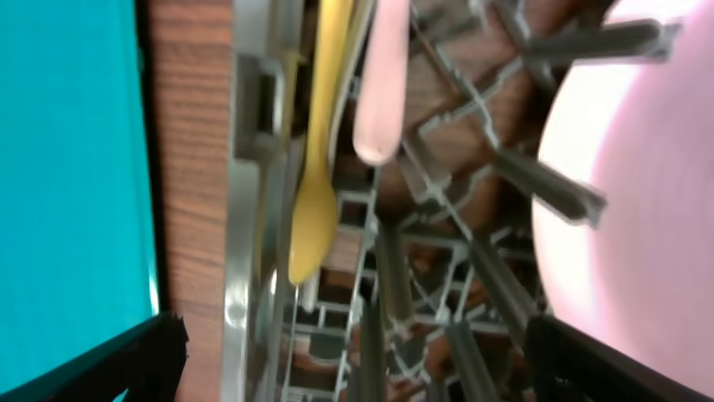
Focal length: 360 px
1. If I'm the end effector, what's the offset to the pale yellow spoon from my fingertips in mm?
17 millimeters to the left; 4 millimeters up; 72 millimeters forward
